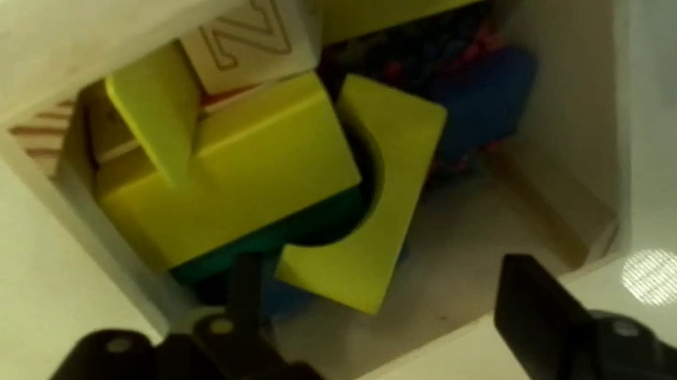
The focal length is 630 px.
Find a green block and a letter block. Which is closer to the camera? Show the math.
Green block: at (269, 236), depth ≈ 17.2 cm
Letter block: at (253, 39), depth ≈ 14.4 cm
Comparison: 14.4 < 17.2
Answer: letter block
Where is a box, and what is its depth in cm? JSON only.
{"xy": [97, 23], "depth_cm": 12.4}
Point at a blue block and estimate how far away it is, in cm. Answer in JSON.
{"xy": [486, 95], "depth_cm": 18.6}
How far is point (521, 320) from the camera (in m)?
0.153
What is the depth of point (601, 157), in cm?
17.4
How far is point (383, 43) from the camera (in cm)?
18.5
